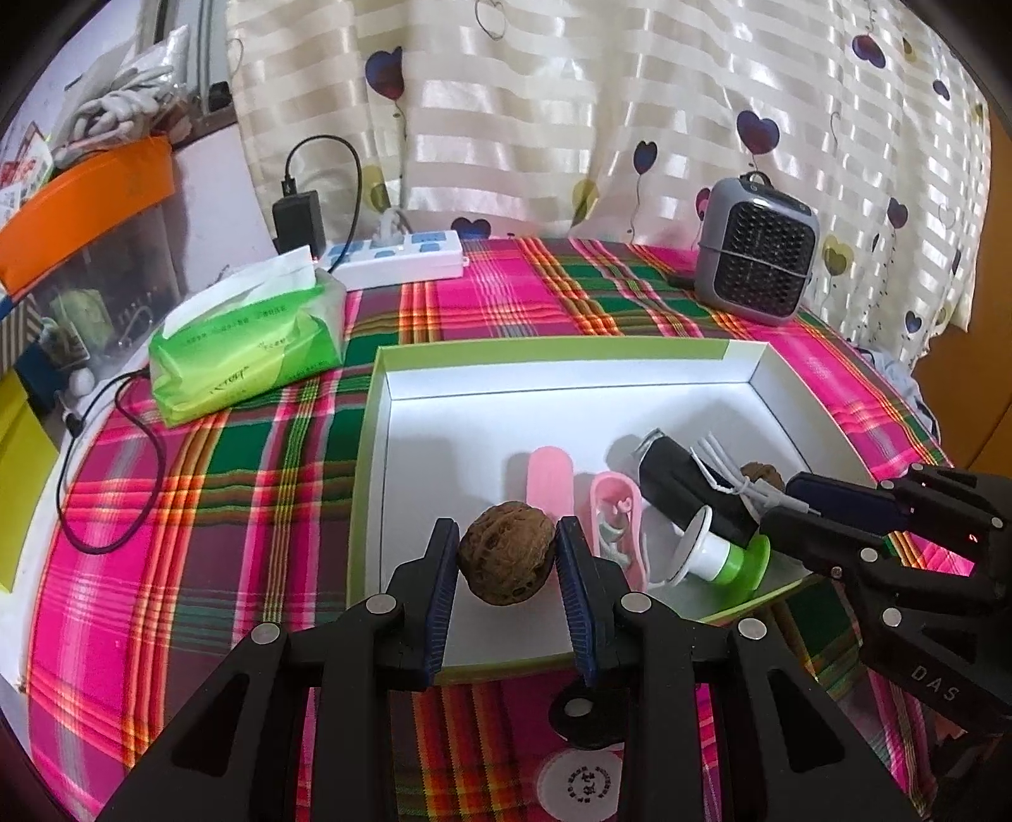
Taking max over x of the image's centre point and the green tissue pack, which would be picked, the object or the centre? Answer: The centre
Tapping the grey mini fan on its right edge sends it which way, away from the centre or toward the centre of the image? Answer: Toward the centre
In a mirror-image copy of this photo, is the walnut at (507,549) to the left or right of the green tissue pack? Answer: Left
Would a depth camera at this viewpoint give the green tissue pack a greater depth reading than the walnut? Answer: Yes
A pointer held at the walnut should indicate the grey mini fan. Which way in the image does it aim horizontally, right or left? Answer: Right
Making a collage where they overlap and the real depth order is kept, which of the grey mini fan or the walnut goes in front? Answer: The walnut
